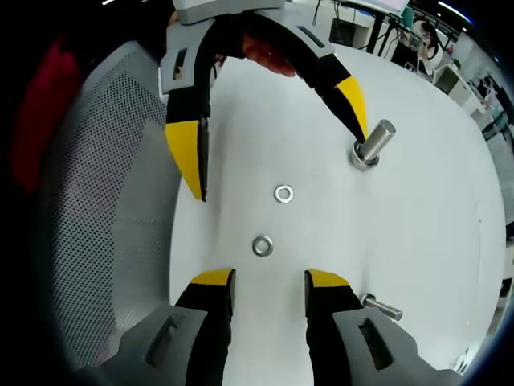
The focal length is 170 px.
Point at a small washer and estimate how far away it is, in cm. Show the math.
Position in the image: (263, 239)
Opposite edges: (252, 246), (273, 246)
Size in the image = 273 - 252 = 21 px
Real size ≈ 2.0 cm
Depth = focal length × real size / size in the image = 170 × 2.0 / 21 = 16.2 cm
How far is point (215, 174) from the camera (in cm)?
18.1
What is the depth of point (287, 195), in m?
0.17
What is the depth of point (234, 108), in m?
0.21
